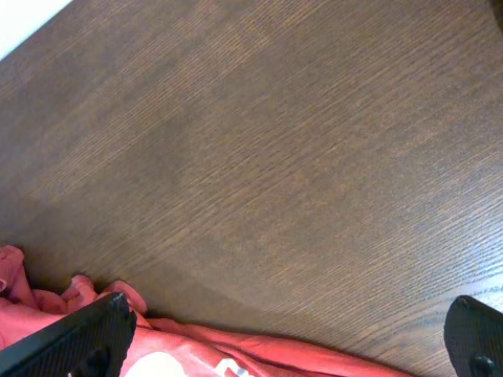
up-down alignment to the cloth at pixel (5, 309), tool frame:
down 5.6 inches
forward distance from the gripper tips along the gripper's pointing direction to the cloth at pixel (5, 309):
5.6 inches
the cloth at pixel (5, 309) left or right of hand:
left
